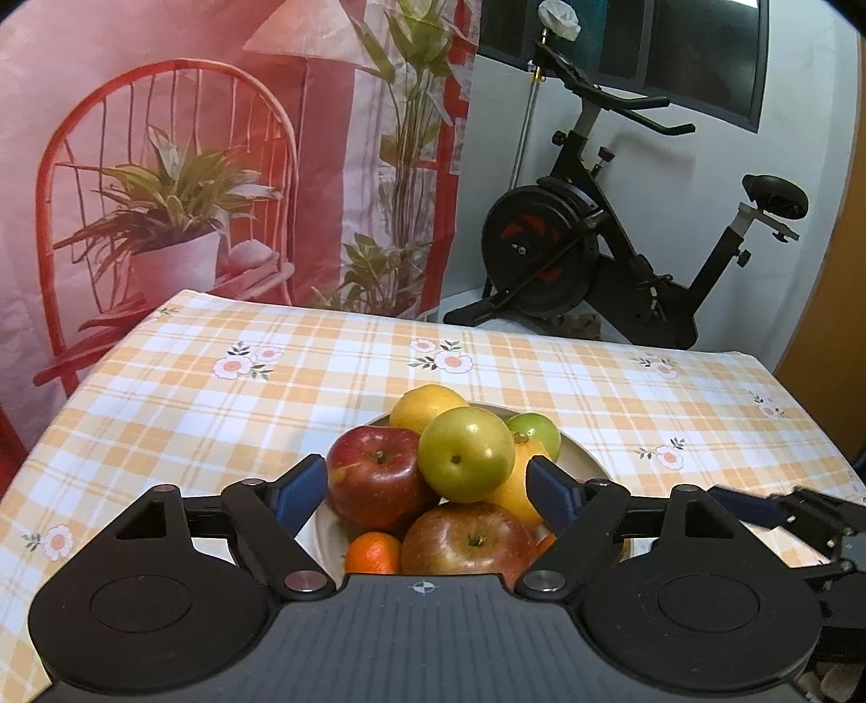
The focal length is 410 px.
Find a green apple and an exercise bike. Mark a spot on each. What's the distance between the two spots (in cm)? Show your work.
Green apple: pixel (467, 448), depth ≈ 17.9 cm
Exercise bike: pixel (545, 264), depth ≈ 131.1 cm
Gap across the image ≈ 55.1 cm
Depth gap = 131.1 - 17.9 = 113.2 cm
Total distance = sqrt(gap across the image^2 + depth gap^2) = sqrt(55.1^2 + 113.2^2) = 125.9 cm
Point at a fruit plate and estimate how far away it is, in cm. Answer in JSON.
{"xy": [332, 538], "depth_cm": 20.7}
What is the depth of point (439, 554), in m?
0.164
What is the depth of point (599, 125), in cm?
123.3
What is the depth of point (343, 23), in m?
0.468
